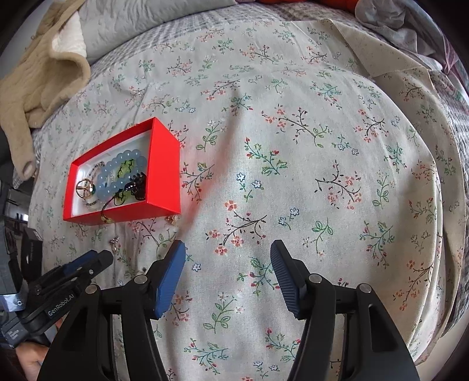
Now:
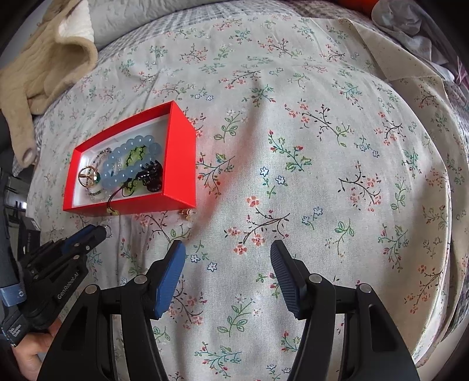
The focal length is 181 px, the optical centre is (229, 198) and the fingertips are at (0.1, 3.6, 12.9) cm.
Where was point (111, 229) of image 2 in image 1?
[108, 236]
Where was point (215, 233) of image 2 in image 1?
[197, 236]
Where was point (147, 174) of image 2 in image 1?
[133, 185]
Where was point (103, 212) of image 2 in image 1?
[99, 220]
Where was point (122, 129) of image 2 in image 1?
[113, 145]
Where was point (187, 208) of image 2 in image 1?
[172, 214]
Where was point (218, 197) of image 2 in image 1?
[199, 203]
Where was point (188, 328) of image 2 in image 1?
[176, 325]
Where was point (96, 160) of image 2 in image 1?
[91, 173]
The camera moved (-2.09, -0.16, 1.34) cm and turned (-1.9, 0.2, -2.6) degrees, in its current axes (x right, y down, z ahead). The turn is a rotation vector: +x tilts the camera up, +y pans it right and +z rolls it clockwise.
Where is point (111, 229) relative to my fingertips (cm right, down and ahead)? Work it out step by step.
In image 1: (108, 236)
Lens distortion: too large to triangulate
Depth ≈ 20.1 cm
Right of the camera ≈ -15.7 cm
Down from the camera ≈ 4.2 cm
From the fingertips = (right, down, depth) - fingertips = (-15.7, 4.2, 20.1) - (0.1, 3.6, 12.9) = (-15.8, 0.6, 7.2) cm
Between the fingers? no
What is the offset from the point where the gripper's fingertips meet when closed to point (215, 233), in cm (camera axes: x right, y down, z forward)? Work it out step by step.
In image 1: (197, 236)
Lens distortion: small
Without the rotation = (197, 236) rotated by (1.9, -0.2, 2.6) degrees = (195, 228)
Disparity in x = 195 - 215 = -20 px
Pixels from centre = 195 - 229 = -34 px
Depth = (focal length * move right - pixels from centre * move ahead) / disparity = (181 * (-2.09) - (-34) * 1.34) / (-20) = (-378.29 - (-45.56)) / (-20) = -332.73 / (-20) = 16.6 cm
Right of the camera = (x - centre x) * depth / focal length = (215 - 229) * 16.6 / 181 = -1.3 cm
Down from the camera = (y - centre y) * depth / focal length = (233 - 198) * 16.6 / 181 = 3.2 cm
From the fingertips = (right, down, depth) - fingertips = (-1.3, 3.2, 16.6) - (0.1, 3.6, 12.9) = (-1.4, -0.4, 3.7) cm
Between the fingers? no
